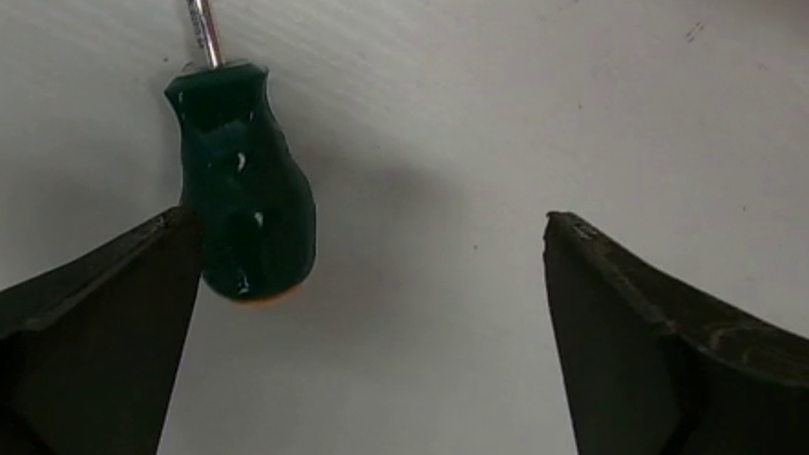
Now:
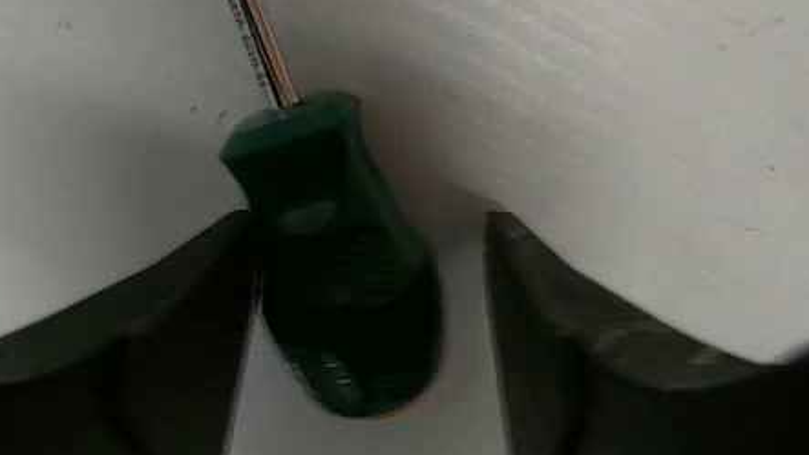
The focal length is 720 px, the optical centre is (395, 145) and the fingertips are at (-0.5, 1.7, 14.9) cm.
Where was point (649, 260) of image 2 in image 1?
[500, 180]
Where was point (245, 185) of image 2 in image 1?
[180, 116]
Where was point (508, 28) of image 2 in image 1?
[391, 5]
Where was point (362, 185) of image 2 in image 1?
[265, 126]
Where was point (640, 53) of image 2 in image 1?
[485, 23]
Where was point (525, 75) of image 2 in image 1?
[402, 42]
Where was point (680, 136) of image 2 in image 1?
[515, 83]
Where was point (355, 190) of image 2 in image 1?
[260, 130]
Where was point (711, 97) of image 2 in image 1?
[535, 54]
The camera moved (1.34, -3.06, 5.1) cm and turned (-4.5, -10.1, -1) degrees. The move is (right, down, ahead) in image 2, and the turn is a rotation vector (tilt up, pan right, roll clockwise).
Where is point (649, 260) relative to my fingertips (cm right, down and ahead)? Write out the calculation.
In image 1: (500, 180)
Lens distortion: small
With the camera's turn undone = (500, 180) rotated by (4.5, 10.1, 1) degrees = (634, 127)
Parallax in y = 127 - 260 = -133 px
Pixels from centre = 127 - 145 = -18 px
Depth = (focal length * move down - pixels from centre * move ahead) / parallax = (720 * (-3.06) - (-18) * 5.1) / (-133) = (-2203.2 - (-91.8)) / (-133) = -2111.4 / (-133) = 15.9 cm
Right of the camera = (x - centre x) * depth / focal length = (649 - 395) * 15.9 / 720 = 5.6 cm
Down from the camera = (y - centre y) * depth / focal length = (260 - 145) * 15.9 / 720 = 2.5 cm
From the fingertips = (right, down, depth) - fingertips = (5.6, 2.5, 15.9) - (-0.5, 1.7, 14.9) = (6.1, 0.8, 1.0) cm
Is that point where the fingertips would close? no
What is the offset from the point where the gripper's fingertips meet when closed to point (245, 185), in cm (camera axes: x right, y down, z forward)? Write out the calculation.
In image 1: (180, 116)
Lens distortion: small
With the camera's turn undone = (180, 116) rotated by (4.5, 10.1, 1) degrees = (313, 58)
Parallax in y = 58 - 185 = -127 px
Pixels from centre = 58 - 145 = -87 px
Depth = (focal length * move down - pixels from centre * move ahead) / parallax = (720 * (-3.06) - (-87) * 5.1) / (-127) = (-2203.2 - (-443.7)) / (-127) = -1759.5 / (-127) = 13.9 cm
Right of the camera = (x - centre x) * depth / focal length = (245 - 395) * 13.9 / 720 = -2.9 cm
Down from the camera = (y - centre y) * depth / focal length = (185 - 145) * 13.9 / 720 = 0.8 cm
From the fingertips = (right, down, depth) - fingertips = (-2.9, 0.8, 13.9) - (-0.5, 1.7, 14.9) = (-2.4, -0.9, -1.0) cm
Is that point where the fingertips would close? maybe
